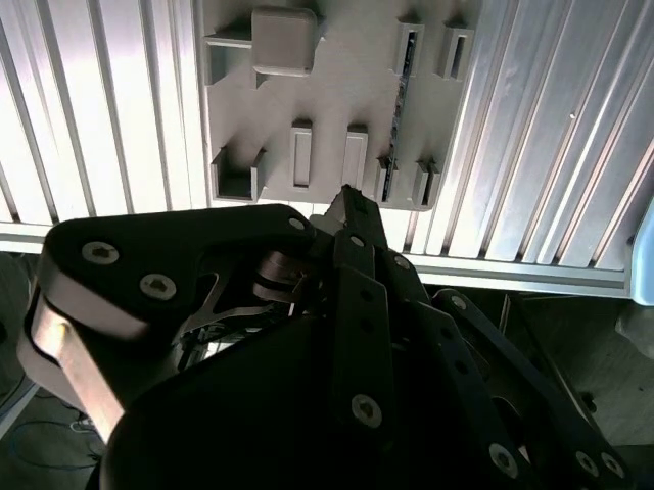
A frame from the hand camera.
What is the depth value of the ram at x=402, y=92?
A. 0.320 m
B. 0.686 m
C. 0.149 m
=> A. 0.320 m
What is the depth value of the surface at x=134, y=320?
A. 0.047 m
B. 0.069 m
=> B. 0.069 m
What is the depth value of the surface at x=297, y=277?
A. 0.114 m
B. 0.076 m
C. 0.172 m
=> A. 0.114 m
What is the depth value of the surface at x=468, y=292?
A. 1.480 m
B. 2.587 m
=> A. 1.480 m
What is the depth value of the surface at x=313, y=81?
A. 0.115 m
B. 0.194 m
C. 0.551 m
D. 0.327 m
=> D. 0.327 m
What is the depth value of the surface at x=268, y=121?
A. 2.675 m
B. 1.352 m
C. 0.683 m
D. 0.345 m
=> D. 0.345 m
